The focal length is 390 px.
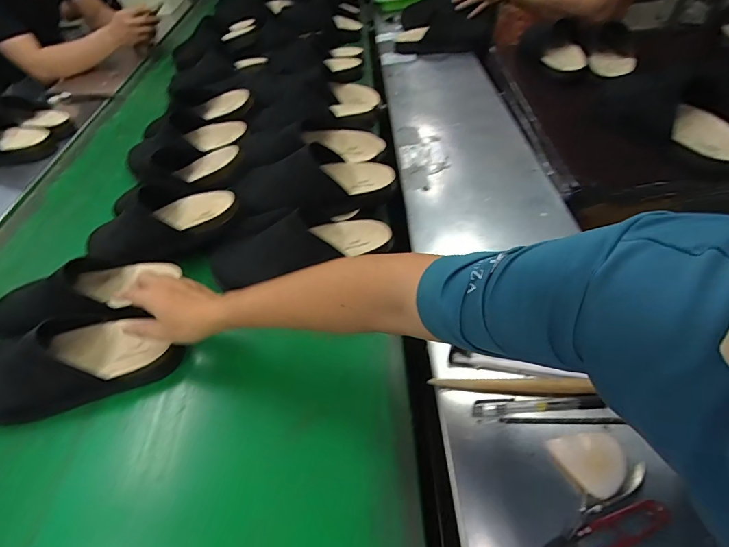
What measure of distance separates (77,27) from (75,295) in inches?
81.16

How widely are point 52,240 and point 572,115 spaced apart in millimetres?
988

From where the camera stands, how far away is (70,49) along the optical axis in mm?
1221

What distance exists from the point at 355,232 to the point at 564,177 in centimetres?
34.3

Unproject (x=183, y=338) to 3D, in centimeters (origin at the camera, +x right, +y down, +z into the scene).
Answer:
(-20.9, 7.5, 45.1)

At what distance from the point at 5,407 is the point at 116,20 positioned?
3.976 ft

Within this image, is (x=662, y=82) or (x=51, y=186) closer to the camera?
(x=662, y=82)

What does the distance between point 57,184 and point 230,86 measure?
426mm

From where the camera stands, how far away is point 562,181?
24.57 inches

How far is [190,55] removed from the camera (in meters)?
1.139

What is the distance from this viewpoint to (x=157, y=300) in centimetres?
45.6

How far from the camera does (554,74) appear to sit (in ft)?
2.644

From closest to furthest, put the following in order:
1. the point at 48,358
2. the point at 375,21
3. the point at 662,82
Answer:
the point at 48,358 < the point at 662,82 < the point at 375,21

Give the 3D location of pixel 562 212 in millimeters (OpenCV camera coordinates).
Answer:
(308, -95, 605)

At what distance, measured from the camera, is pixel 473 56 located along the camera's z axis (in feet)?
3.304

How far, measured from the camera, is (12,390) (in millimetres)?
456

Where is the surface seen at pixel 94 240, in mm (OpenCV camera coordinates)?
(-442, -54, 639)

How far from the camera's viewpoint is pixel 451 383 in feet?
1.451

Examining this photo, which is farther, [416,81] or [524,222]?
[416,81]

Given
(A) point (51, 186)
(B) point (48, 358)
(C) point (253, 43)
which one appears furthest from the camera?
(C) point (253, 43)

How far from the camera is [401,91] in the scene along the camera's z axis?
0.968 meters

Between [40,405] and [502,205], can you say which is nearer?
[40,405]

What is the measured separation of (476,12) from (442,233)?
2.763 ft
